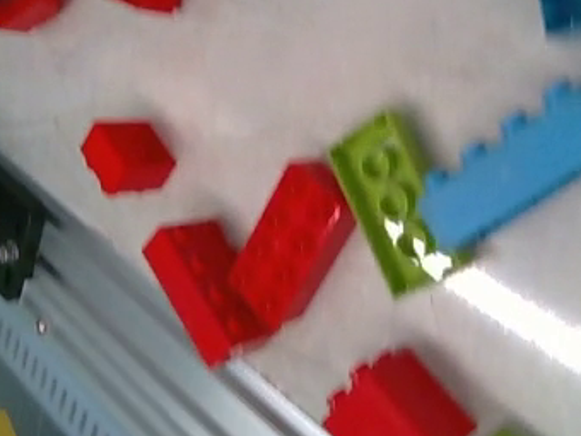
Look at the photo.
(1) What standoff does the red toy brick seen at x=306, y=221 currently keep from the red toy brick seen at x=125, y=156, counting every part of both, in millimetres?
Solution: 67
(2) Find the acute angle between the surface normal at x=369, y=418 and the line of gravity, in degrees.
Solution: 1
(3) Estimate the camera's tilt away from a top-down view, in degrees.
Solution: 40
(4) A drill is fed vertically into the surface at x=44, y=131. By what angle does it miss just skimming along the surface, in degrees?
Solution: 90
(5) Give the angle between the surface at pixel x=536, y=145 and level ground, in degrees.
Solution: 1
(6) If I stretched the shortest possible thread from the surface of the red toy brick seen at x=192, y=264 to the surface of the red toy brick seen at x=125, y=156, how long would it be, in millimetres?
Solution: 31
